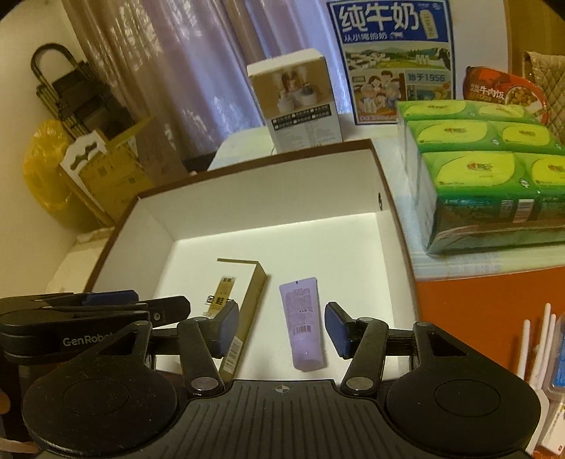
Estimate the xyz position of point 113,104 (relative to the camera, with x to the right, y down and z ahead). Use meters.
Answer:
(-1.163, -0.962, 1.359)

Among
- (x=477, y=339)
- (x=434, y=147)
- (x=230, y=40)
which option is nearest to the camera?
(x=477, y=339)

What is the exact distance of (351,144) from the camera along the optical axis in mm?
275

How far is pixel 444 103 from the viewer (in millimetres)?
323

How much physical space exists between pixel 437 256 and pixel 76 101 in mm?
1906

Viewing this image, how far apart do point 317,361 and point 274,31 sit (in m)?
1.403

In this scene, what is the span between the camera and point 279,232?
38.0 cm

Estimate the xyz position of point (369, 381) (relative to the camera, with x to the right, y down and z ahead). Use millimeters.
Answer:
(22, 35, 58)

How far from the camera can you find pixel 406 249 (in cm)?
17.4

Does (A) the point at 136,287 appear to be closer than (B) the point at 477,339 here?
No

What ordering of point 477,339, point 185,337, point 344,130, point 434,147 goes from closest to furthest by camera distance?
1. point 185,337
2. point 477,339
3. point 434,147
4. point 344,130

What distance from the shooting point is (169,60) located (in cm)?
116.1

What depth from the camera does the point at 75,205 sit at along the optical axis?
111.4 cm

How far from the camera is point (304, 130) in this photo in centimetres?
46.0

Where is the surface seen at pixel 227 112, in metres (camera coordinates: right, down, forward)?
(-0.337, -0.800, 1.445)

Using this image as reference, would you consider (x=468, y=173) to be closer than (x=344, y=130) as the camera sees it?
Yes

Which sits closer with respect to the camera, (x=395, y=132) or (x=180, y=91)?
(x=395, y=132)

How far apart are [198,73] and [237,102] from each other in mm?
299

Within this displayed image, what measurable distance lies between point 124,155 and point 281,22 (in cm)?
98.1

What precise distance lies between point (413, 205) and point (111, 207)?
4.206 ft

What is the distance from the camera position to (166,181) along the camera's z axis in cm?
107.0

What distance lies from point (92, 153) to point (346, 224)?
1390 millimetres

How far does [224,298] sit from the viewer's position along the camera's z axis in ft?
0.950
